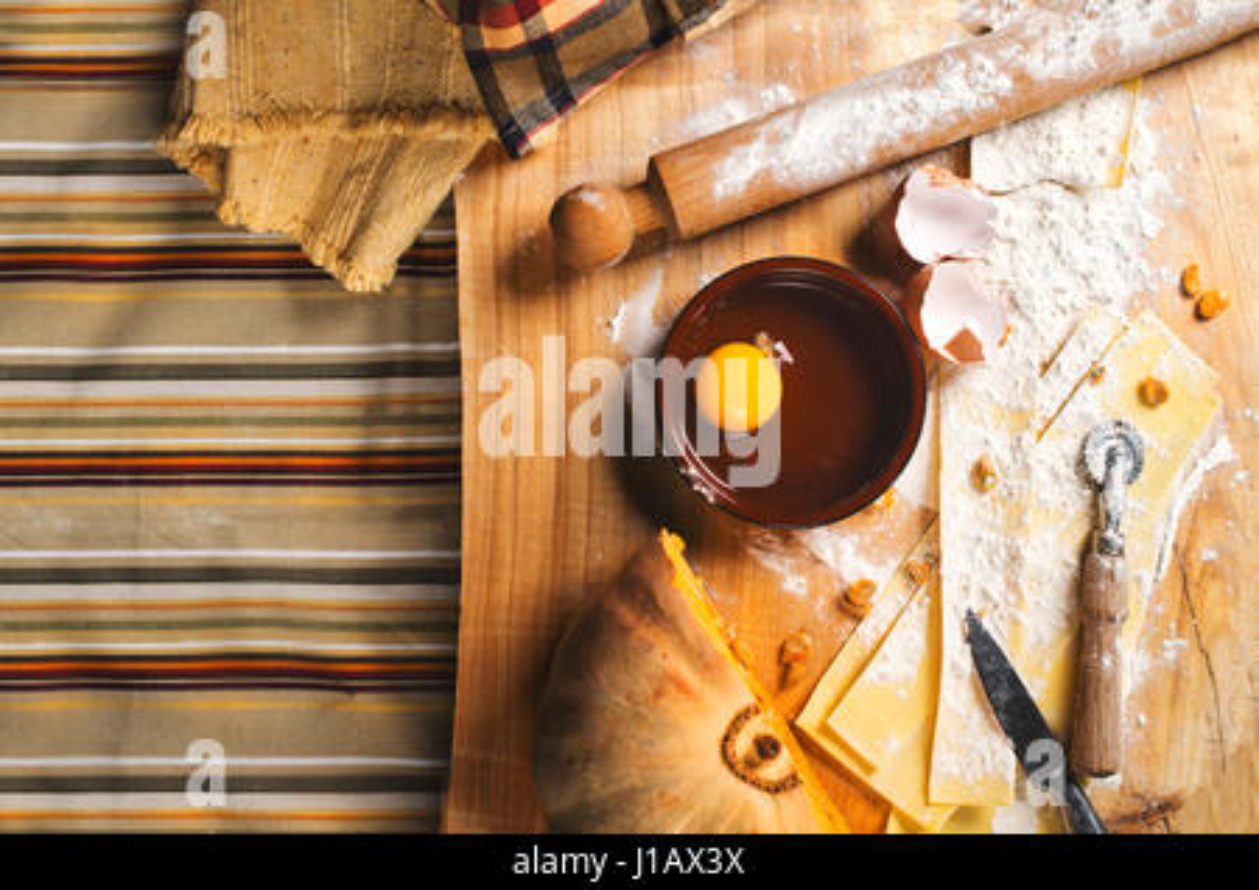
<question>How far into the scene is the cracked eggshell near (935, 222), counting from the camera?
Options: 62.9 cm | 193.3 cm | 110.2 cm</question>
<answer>62.9 cm</answer>
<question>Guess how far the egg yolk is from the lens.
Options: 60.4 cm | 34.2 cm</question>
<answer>60.4 cm</answer>
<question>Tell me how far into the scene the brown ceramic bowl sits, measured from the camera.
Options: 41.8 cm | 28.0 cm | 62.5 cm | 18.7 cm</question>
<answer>62.5 cm</answer>
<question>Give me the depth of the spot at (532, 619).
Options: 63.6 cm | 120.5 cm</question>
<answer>63.6 cm</answer>
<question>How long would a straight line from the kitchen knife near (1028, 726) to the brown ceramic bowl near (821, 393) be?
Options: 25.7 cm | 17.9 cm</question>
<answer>17.9 cm</answer>
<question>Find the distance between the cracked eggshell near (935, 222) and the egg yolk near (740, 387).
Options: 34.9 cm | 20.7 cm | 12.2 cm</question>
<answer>12.2 cm</answer>
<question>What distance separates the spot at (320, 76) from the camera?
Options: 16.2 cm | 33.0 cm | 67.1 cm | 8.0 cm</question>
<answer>67.1 cm</answer>
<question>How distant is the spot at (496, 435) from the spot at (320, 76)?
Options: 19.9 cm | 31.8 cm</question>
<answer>19.9 cm</answer>
